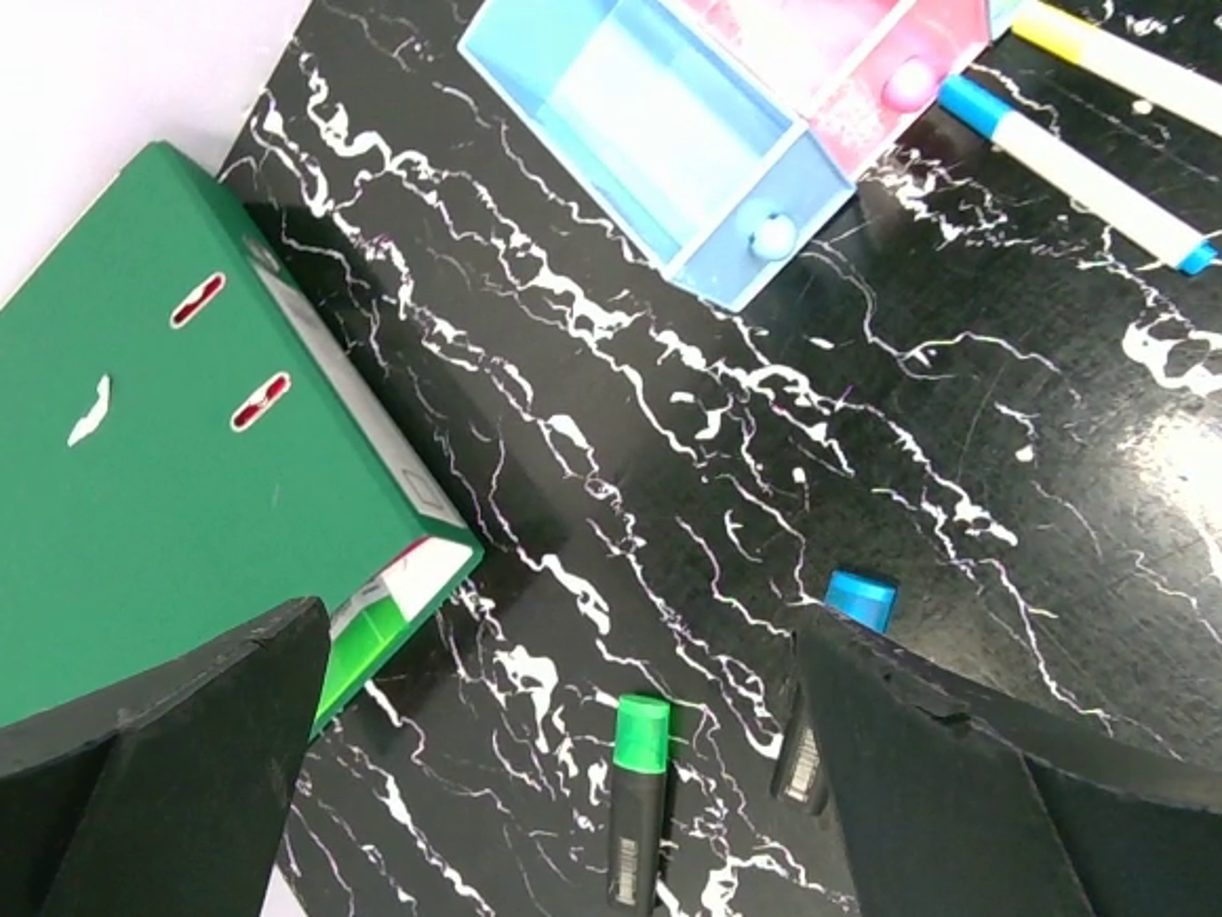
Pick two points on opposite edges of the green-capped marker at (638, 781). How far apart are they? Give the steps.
Real size ≈ 10.5 cm
Edge pixels: (630, 910), (644, 696)
Apparent size = √((644 − 630)² + (910 − 696)²) = 214 px
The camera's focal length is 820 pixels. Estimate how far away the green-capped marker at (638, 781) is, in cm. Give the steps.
Distance from the camera = focal length × real size / apparent size = 820 × 10.5 / 214 = 40.2 cm
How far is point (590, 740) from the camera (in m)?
0.420
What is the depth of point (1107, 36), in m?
0.309
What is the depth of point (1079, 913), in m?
0.068
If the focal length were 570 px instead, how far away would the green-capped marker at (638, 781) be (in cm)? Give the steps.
Distance from the camera = focal length × real size / apparent size = 570 × 10.5 / 214 = 28.0 cm
